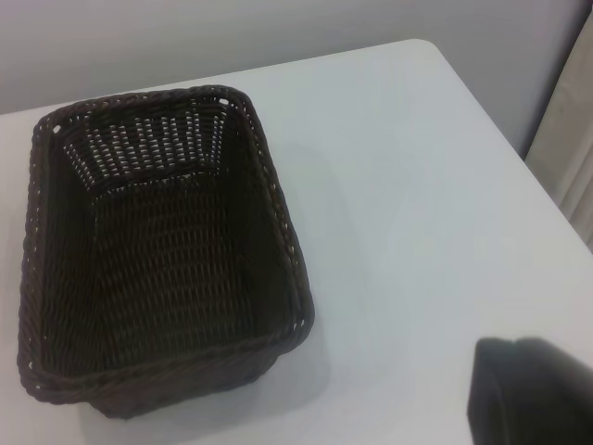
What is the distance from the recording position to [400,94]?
71.1 cm

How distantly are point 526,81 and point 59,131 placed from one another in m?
0.778

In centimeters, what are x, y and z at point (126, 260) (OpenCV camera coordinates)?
(-15.3, 3.0, 52.5)

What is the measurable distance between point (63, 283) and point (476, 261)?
1.206 ft

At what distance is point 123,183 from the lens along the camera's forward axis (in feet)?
1.927

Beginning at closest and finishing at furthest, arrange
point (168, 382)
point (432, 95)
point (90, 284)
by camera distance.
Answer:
point (168, 382), point (90, 284), point (432, 95)

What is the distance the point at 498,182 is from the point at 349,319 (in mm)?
239

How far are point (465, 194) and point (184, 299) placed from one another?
31.2 centimetres

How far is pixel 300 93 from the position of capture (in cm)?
71.9

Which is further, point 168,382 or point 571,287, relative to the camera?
point 571,287

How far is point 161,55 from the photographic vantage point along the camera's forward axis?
2.498 feet

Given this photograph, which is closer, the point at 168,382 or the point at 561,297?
the point at 168,382

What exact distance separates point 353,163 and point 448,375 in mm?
263

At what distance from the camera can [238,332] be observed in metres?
0.471

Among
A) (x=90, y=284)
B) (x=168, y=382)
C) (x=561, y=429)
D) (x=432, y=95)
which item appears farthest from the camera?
(x=432, y=95)

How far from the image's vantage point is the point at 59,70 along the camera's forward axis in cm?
73.9

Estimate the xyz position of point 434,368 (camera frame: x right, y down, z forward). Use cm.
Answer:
(11.8, 11.7, 47.0)

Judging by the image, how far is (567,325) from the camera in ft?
1.621

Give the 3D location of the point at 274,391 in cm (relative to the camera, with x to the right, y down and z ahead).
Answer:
(-1.4, 13.3, 45.8)

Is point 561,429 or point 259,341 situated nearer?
point 561,429

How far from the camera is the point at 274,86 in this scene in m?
0.729

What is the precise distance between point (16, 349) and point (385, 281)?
1.087ft

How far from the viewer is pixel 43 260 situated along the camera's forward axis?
1.380ft
